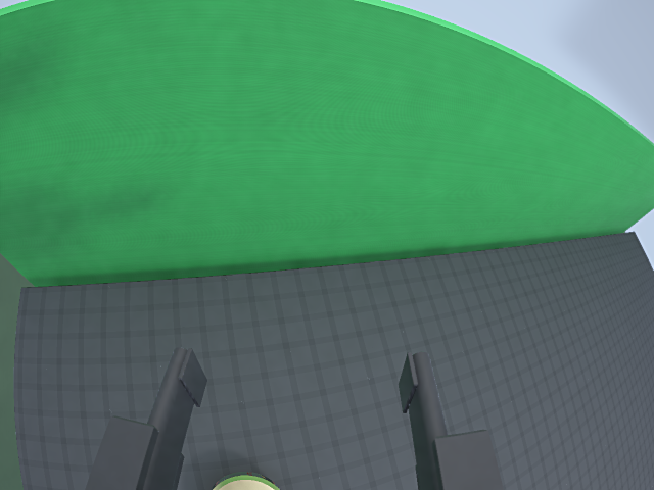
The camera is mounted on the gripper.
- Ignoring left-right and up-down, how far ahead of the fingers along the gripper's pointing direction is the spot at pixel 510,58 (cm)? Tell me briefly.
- 20.4 cm or so.
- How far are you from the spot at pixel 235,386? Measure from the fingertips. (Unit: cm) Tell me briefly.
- It measures 26.2 cm.
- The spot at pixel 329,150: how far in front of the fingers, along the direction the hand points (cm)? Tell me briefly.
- The spot at pixel 329,150: 21.6 cm.
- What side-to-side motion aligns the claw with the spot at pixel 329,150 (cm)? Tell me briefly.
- 1.1 cm right, roughly.
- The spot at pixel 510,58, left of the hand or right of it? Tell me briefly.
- The spot at pixel 510,58? right.
